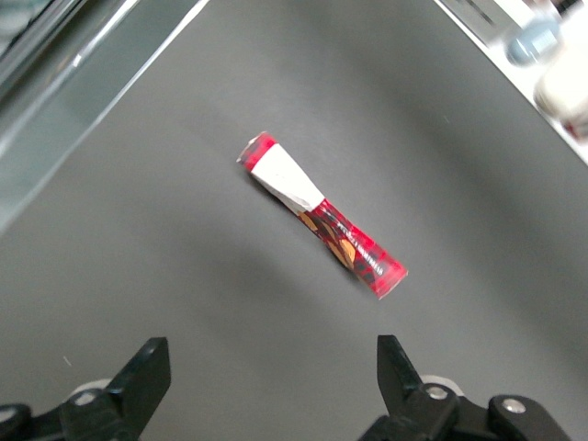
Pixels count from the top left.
the point at (x=320, y=248) z-depth:
47.6 cm.
the point at (x=327, y=133) distance to camera:
46.4 cm.
depth reading for the point at (x=442, y=205):
47.4 cm.
the point at (x=133, y=152) z distance from camera:
46.2 cm.
direct distance the point at (x=133, y=152)–the point at (x=327, y=133):
25.4 cm.
3D distance between the point at (x=442, y=205) and the point at (x=209, y=424):
44.1 cm.
